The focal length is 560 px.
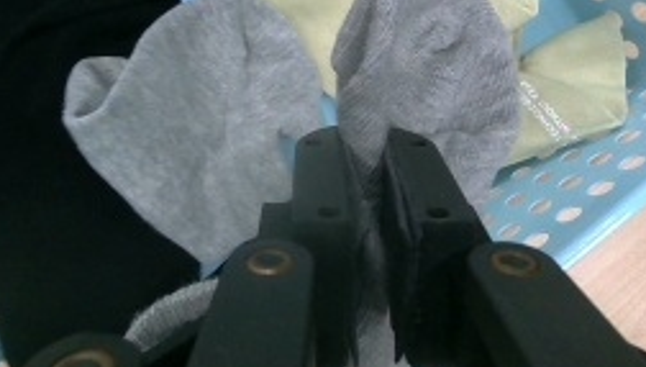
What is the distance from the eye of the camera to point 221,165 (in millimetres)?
206

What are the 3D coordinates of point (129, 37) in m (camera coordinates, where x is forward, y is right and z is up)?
(0.198, -0.071, 0.053)

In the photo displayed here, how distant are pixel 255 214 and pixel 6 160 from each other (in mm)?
91

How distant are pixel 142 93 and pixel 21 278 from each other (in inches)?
3.38

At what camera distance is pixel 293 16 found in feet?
0.738

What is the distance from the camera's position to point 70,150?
203 millimetres

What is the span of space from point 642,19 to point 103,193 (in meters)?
0.229

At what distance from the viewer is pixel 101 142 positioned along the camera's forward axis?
0.169 meters

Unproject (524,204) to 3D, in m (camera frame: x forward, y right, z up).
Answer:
(0.213, 0.076, -0.007)

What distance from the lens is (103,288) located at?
213 millimetres

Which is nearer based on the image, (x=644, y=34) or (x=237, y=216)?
(x=237, y=216)

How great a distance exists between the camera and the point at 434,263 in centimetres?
8.1

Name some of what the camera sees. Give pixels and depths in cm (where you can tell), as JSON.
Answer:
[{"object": "black sock", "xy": [44, 62], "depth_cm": 19.4}, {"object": "grey sock", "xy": [431, 50]}]

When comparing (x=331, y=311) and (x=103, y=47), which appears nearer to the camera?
(x=331, y=311)

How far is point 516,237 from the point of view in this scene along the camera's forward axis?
197mm

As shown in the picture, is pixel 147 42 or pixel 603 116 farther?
pixel 603 116

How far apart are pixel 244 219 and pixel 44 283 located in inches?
3.02

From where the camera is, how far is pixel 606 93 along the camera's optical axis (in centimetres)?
23.1
